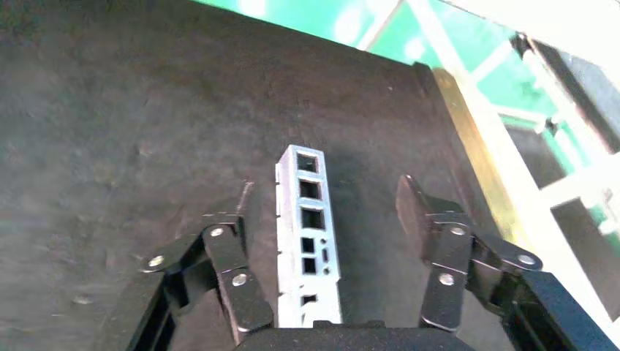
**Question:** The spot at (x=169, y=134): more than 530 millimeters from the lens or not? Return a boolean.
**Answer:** false

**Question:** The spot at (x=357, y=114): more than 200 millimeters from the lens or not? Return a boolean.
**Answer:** true

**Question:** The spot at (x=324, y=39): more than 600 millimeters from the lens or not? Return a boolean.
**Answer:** false

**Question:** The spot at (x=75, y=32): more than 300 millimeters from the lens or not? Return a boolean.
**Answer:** false

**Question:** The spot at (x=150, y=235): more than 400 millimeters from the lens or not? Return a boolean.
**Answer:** false

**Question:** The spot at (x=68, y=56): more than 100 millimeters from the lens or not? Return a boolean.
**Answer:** true

